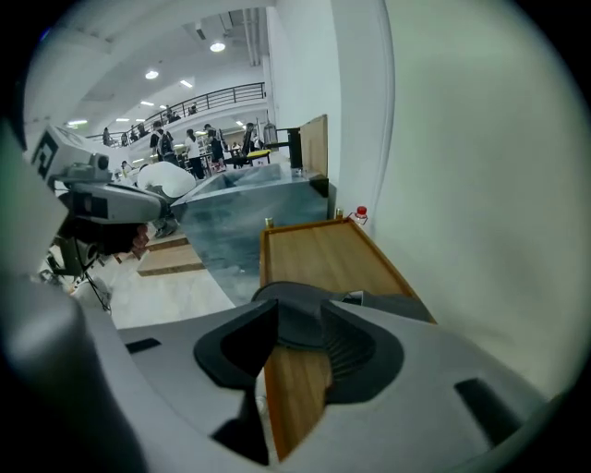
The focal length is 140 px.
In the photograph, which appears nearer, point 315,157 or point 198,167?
point 315,157

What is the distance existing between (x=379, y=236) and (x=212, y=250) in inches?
25.10

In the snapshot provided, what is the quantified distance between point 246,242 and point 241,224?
7.9 cm

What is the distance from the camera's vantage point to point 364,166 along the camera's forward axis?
397 millimetres

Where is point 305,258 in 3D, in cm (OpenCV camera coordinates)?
(2.2, 7.0, 34.1)

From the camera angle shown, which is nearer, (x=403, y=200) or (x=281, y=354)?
(x=281, y=354)

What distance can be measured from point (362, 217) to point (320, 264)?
0.241 metres

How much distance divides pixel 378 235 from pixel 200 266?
145.5 cm

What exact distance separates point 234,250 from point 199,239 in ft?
0.434

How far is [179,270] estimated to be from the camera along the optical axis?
1.128 metres

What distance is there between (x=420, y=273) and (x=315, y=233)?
34.4 cm

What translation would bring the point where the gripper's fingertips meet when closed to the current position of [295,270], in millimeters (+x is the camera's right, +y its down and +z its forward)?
(4, 39, 206)

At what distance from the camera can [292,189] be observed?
408mm

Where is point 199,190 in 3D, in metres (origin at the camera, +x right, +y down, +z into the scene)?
(-0.378, -0.154, 0.460)

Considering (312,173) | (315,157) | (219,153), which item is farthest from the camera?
(219,153)

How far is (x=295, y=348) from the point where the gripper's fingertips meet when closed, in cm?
15.1

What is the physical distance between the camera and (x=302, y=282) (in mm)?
287

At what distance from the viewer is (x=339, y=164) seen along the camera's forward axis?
390 mm

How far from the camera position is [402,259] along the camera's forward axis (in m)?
0.384

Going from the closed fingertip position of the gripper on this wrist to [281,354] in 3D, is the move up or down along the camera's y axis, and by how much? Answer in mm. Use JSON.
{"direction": "down", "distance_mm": 141}

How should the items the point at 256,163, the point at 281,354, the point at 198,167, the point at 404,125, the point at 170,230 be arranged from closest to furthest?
1. the point at 281,354
2. the point at 404,125
3. the point at 170,230
4. the point at 256,163
5. the point at 198,167

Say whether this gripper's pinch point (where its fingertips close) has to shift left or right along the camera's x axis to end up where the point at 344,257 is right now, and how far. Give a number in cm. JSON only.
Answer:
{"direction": "right", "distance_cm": 13.0}

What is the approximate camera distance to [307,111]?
0.568 metres

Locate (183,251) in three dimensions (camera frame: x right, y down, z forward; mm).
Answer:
(-1252, 237, 1269)

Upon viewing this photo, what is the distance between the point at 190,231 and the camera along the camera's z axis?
41.4 cm

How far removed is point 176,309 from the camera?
82.4 cm

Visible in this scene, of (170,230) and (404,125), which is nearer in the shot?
(404,125)
